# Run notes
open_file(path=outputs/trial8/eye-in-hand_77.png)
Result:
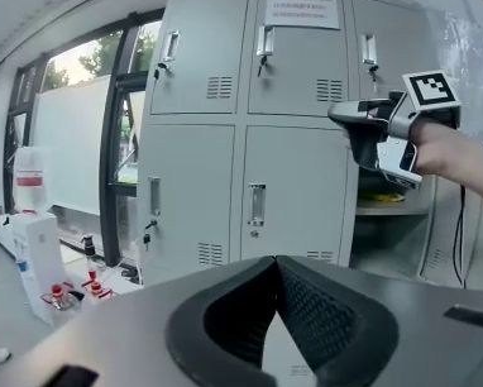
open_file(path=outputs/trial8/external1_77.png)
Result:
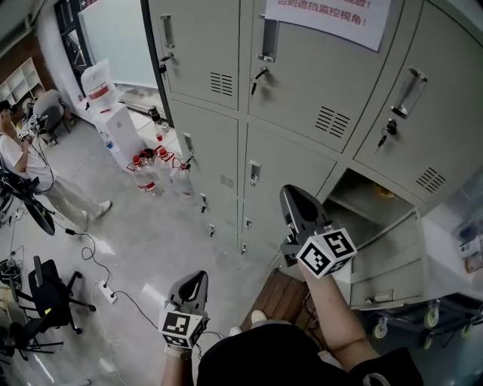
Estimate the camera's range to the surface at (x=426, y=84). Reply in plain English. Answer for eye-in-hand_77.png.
Roughly 153 mm.
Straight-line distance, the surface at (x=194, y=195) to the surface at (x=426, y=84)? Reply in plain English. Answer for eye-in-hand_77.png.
Somewhere around 536 mm.
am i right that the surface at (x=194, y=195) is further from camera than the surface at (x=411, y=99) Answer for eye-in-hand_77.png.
Yes
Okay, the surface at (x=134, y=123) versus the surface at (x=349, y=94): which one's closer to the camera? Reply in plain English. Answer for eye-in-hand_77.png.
It's the surface at (x=349, y=94).
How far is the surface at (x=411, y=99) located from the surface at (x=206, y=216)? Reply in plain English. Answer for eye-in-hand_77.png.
Around 501 mm.
